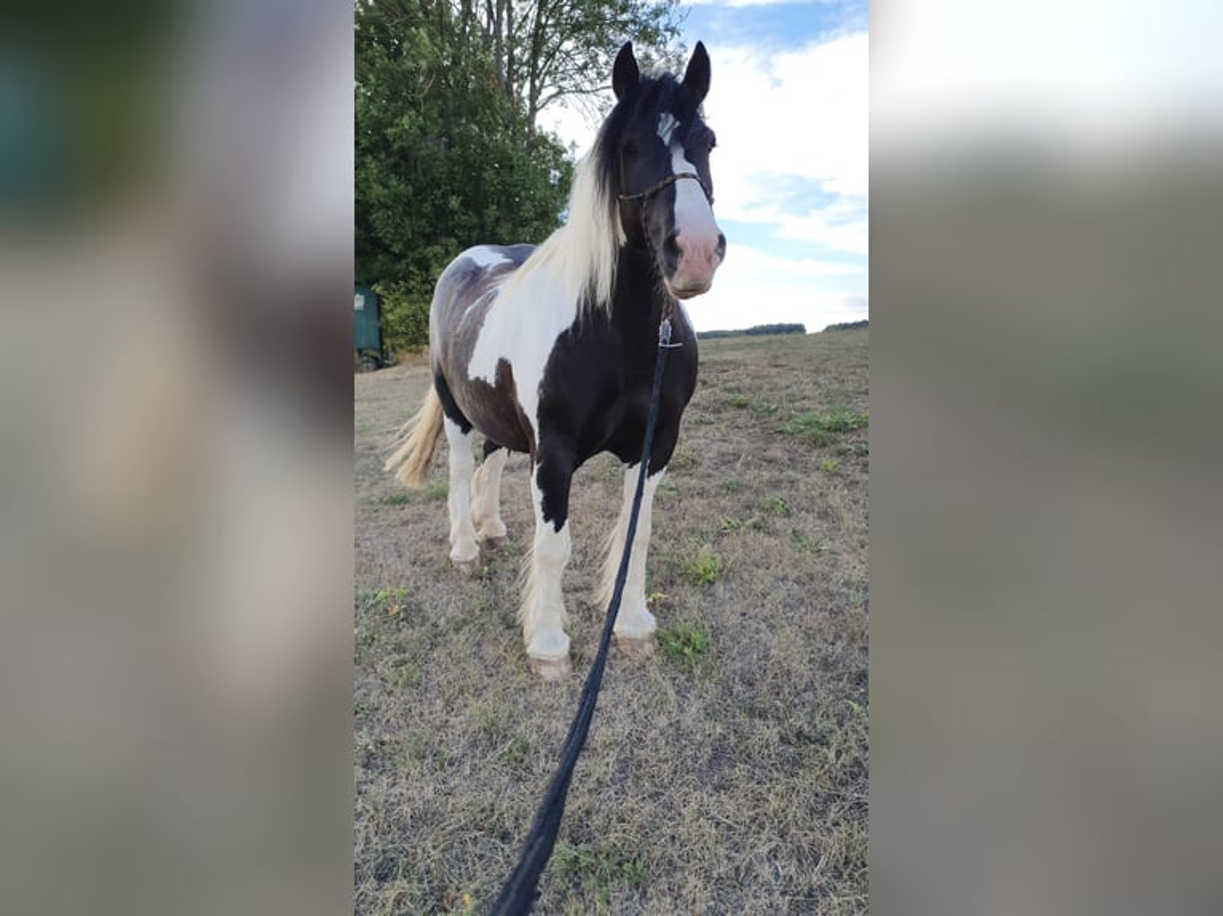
Give me the depth of the piebald horse @ column 578, row 343.
A) 1.14 metres B) 1.85 metres
-> B)
